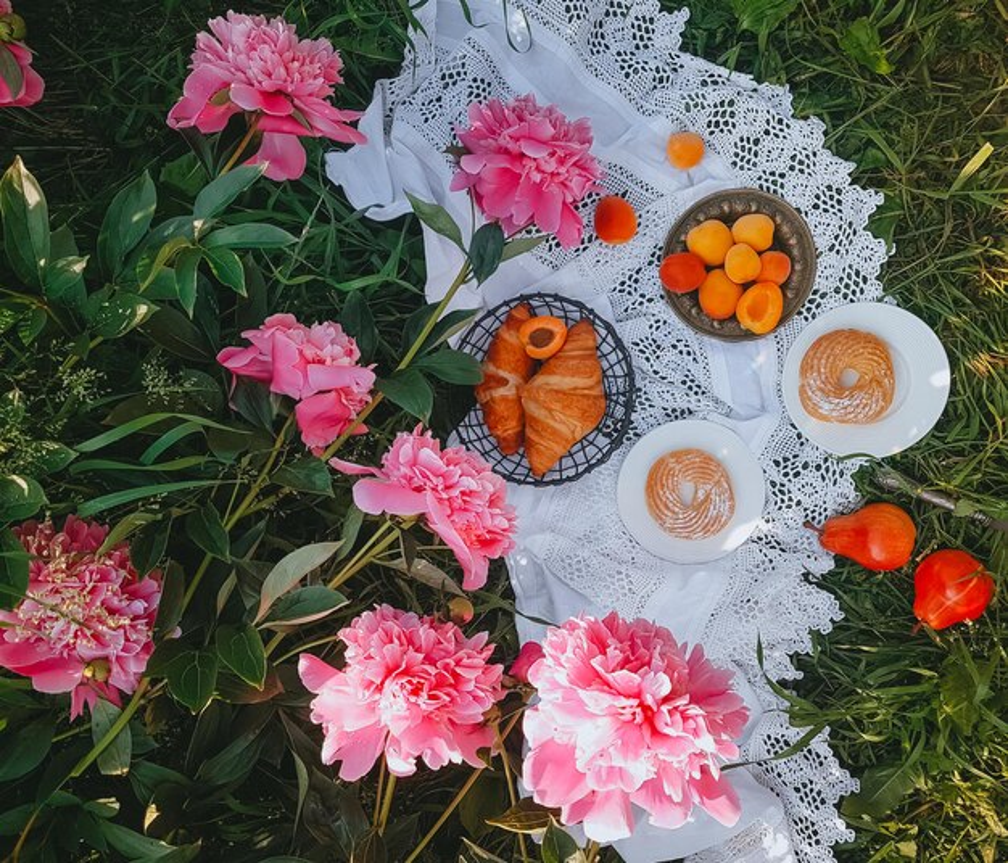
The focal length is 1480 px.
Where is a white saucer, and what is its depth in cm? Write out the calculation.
Pixel: (908, 380)
Edge pixels: (801, 430), (939, 342)
Size in pixels = √((939 - 801)² + (430 - 342)²) = 164 px
Actual size ≈ 15.8 cm
Depth = focal length × actual size / size in pixels = 1480 × 15.8 / 164 = 142.6 cm
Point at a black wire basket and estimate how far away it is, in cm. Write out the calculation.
Pixel: (611, 380)
Edge pixels: (554, 483), (557, 295)
Size in pixels = √((557 - 554)² + (483 - 295)²) = 188 px
Actual size ≈ 18.4 cm
Depth = focal length × actual size / size in pixels = 1480 × 18.4 / 188 = 144.9 cm
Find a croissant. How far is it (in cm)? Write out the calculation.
Pixel: (564, 400)
Edge pixels: (537, 475), (591, 326)
Size in pixels = √((591 - 537)² + (475 - 326)²) = 158 px
Actual size ≈ 15.1 cm
Depth = focal length × actual size / size in pixels = 1480 × 15.1 / 158 = 141.4 cm
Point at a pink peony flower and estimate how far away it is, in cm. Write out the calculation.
Pixel: (630, 728)
Edge pixels: (543, 649), (738, 818)
Size in pixels = √((738 - 543)² + (818 - 649)²) = 258 px
Actual size ≈ 18.1 cm
Depth = focal length × actual size / size in pixels = 1480 × 18.1 / 258 = 103.8 cm
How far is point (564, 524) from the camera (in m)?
1.429
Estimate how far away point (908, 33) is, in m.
1.435
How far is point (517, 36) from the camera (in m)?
1.423
